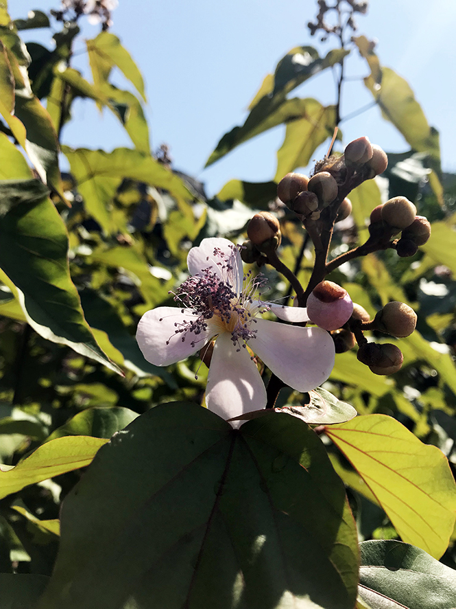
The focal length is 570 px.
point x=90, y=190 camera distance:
31cm
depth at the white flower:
16cm
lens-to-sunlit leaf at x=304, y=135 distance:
30cm
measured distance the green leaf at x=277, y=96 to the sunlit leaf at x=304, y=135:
5cm
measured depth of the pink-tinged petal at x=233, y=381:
14cm
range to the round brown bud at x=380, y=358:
14cm
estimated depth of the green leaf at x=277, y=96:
26cm
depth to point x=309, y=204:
14cm
